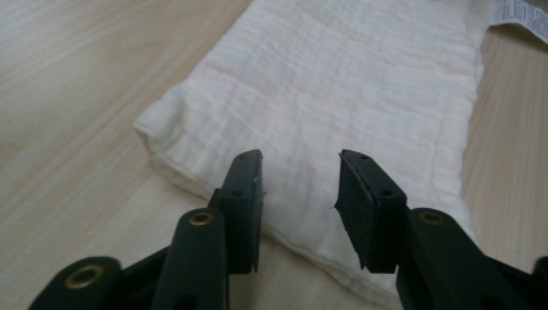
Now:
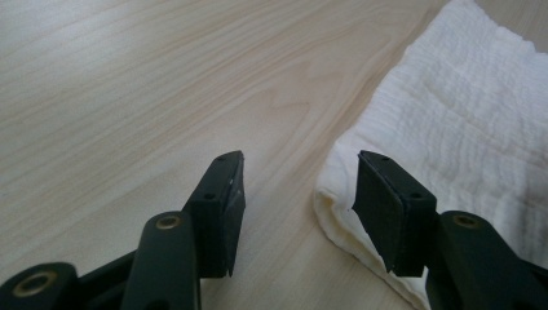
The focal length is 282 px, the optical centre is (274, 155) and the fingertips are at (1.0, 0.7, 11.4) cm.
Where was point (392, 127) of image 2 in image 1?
[246, 50]
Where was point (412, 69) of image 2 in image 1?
out of view
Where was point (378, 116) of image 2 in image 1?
[232, 41]
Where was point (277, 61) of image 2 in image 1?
[128, 3]
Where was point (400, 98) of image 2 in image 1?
[265, 21]
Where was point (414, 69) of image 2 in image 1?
out of view
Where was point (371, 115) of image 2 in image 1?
[226, 41]
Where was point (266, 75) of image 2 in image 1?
[113, 19]
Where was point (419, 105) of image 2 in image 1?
[289, 26]
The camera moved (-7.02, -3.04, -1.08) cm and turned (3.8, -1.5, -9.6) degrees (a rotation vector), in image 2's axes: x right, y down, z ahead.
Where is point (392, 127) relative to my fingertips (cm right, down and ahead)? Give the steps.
In image 1: (246, 50)
Lens distortion: small
Without the rotation = (246, 50) rotated by (-3.8, 1.5, 9.6) degrees = (270, 68)
Shift in x = 270 - 392 = -122 px
Pixels from centre = 270 - 274 = -4 px
Depth = (focal length * move right - pixels from centre * move ahead) / shift = (282 * (-7.02) - (-4) * (-1.08)) / (-122) = (-1979.64 - 4.32) / (-122) = -1983.96 / (-122) = 16.3 cm
Right of the camera = (x - centre x) * depth / focal length = (392 - 274) * 16.3 / 282 = 6.8 cm
Down from the camera = (y - centre y) * depth / focal length = (127 - 155) * 16.3 / 282 = -1.6 cm
From the fingertips = (right, down, depth) - fingertips = (6.8, -1.6, 16.3) - (1.0, 0.7, 11.4) = (5.8, -2.3, 4.9) cm
Between the fingers? no
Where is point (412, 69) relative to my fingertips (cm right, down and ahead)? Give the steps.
In image 1: out of view, so can't triangulate
Estimated depth ≈ 19.6 cm
Right of the camera ≈ 9.7 cm
Down from the camera ≈ -6.1 cm
From the fingertips = (right, down, depth) - fingertips = (9.7, -6.1, 19.6) - (1.0, 0.7, 11.4) = (8.7, -6.8, 8.2) cm
Between the fingers? no
